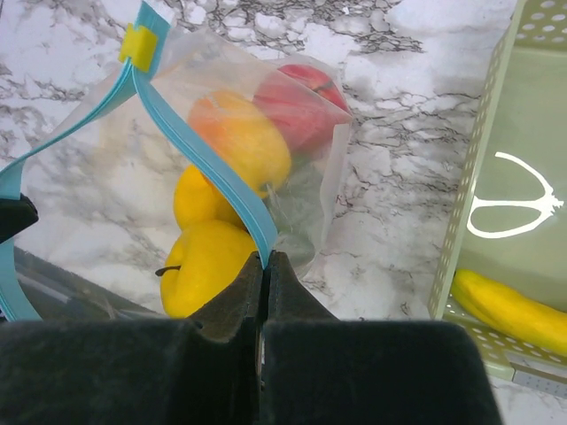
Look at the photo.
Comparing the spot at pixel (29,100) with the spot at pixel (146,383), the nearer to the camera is the spot at pixel (146,383).
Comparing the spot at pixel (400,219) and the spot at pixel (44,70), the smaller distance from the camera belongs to the spot at pixel (400,219).
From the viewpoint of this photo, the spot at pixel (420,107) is thirty-five centimetres away.
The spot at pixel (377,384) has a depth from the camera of three centimetres.
